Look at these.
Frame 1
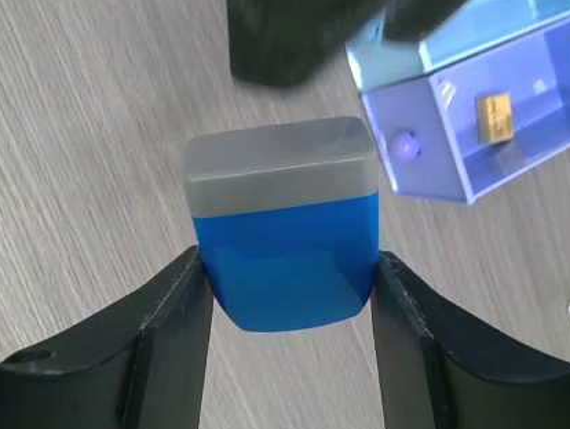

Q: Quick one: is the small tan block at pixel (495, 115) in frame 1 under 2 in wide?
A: Yep.
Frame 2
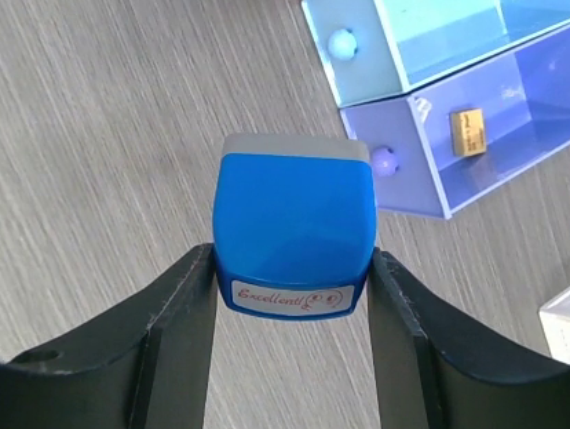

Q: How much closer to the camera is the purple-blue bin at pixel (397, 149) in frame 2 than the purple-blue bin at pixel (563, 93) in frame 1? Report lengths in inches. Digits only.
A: 3.5
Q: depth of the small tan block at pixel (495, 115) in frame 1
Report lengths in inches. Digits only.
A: 14.8
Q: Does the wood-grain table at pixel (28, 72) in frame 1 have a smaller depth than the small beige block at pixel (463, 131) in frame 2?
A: Yep.
